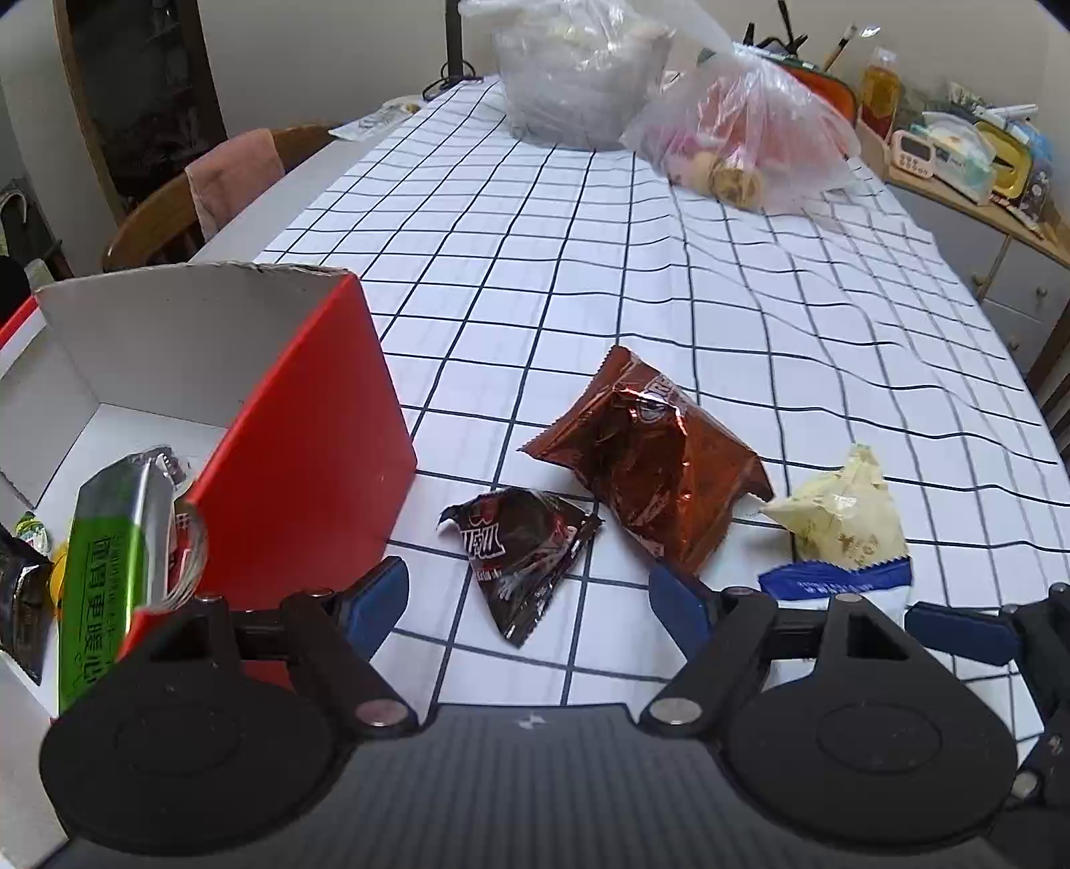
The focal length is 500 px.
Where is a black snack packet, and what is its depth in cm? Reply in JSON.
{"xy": [521, 538], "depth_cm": 17.5}
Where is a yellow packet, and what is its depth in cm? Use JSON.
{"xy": [841, 514], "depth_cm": 16.3}
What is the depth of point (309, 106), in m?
0.818
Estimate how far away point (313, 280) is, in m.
0.155
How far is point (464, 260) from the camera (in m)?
0.353
